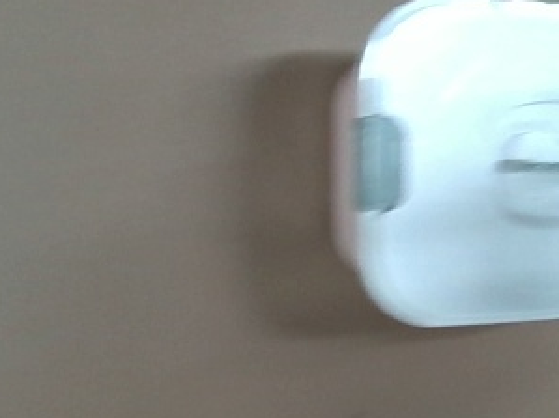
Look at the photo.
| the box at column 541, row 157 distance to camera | 21.1 inches |
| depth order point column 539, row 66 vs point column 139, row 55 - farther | point column 139, row 55 |
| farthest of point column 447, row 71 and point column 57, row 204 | point column 57, row 204 |
